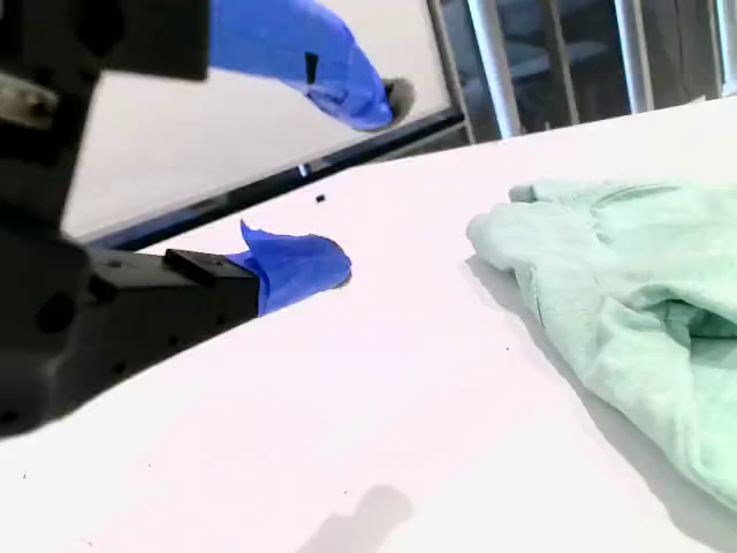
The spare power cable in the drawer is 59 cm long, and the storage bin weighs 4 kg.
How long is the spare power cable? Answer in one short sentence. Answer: The spare power cable is 59 cm long.
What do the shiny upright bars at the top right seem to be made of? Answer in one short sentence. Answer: They seem to be made of metal.
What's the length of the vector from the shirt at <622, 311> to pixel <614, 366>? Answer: approx. 0.021 m
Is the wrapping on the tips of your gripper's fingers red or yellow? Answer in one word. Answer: Blue
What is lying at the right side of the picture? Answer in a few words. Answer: A crumpled pale green cloth item
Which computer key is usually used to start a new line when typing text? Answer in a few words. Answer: The Enter key
